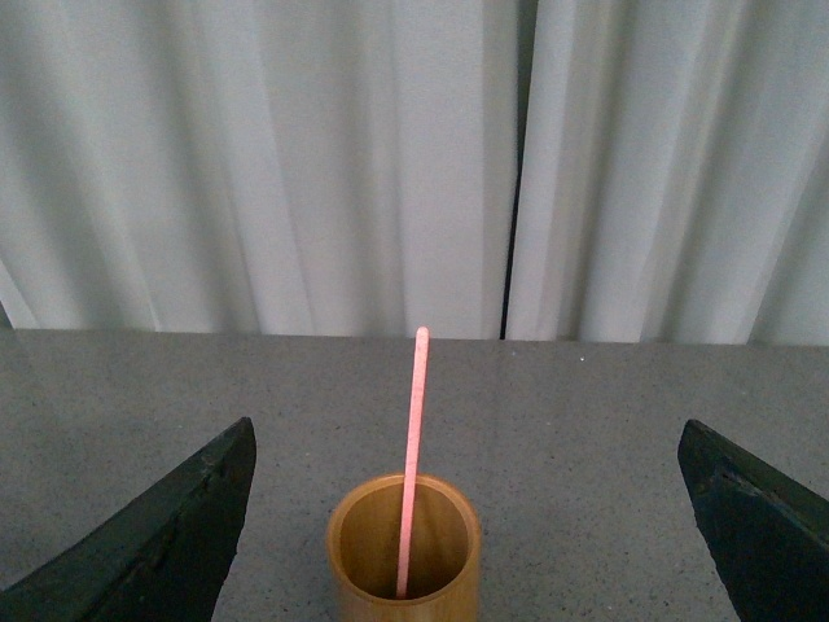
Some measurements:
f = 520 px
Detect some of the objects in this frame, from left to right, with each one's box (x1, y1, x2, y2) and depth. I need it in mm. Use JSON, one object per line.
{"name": "white curtain", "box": [0, 0, 829, 343], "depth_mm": 550}
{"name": "brown cup", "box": [326, 474, 481, 622], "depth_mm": 292}

